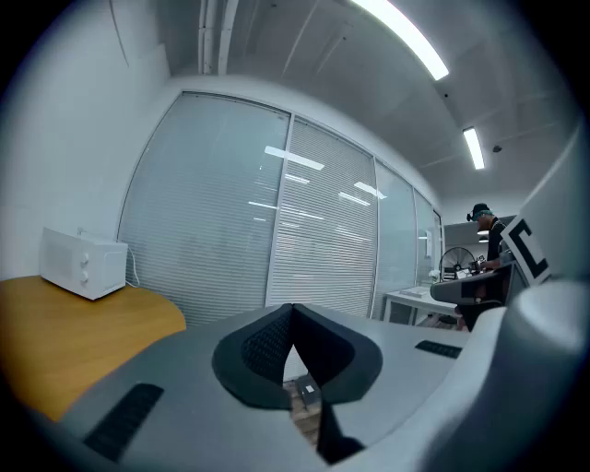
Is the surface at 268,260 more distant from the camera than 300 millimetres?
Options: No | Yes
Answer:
Yes
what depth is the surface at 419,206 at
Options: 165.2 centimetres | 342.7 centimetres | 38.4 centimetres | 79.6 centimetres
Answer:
165.2 centimetres
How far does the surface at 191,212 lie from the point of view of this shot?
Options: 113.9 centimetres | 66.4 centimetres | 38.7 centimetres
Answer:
66.4 centimetres
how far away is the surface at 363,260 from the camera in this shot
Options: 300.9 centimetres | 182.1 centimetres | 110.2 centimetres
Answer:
110.2 centimetres
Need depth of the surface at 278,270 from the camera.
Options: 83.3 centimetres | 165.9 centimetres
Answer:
83.3 centimetres
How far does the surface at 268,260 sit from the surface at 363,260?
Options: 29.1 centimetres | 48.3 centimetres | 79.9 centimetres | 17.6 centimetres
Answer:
79.9 centimetres
